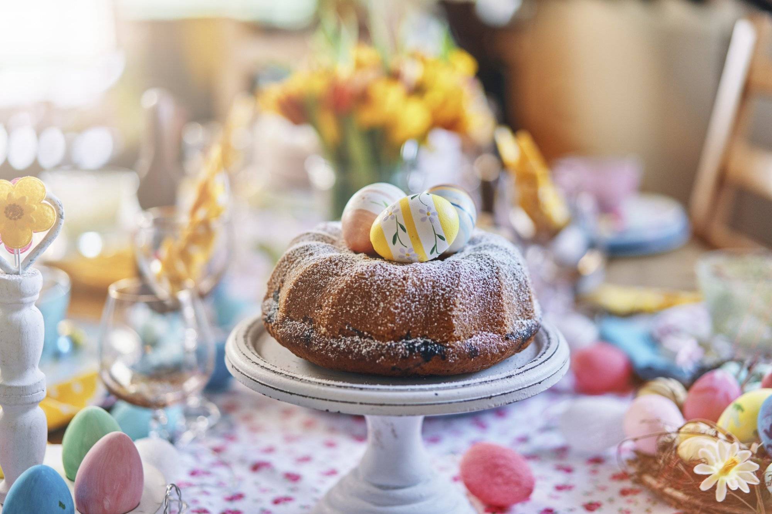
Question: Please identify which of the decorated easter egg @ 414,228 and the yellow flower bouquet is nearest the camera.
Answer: the decorated easter egg

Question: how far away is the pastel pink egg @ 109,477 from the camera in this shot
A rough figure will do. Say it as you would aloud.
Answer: thirty-four inches

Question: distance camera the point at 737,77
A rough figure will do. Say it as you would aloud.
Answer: sixty-six inches

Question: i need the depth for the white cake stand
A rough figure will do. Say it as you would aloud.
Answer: thirty-three inches

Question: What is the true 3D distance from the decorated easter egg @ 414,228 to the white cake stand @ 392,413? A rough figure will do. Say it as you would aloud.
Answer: six inches

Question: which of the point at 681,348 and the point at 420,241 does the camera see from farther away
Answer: the point at 681,348

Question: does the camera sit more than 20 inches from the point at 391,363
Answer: yes

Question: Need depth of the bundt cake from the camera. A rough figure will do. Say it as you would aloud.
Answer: thirty-four inches

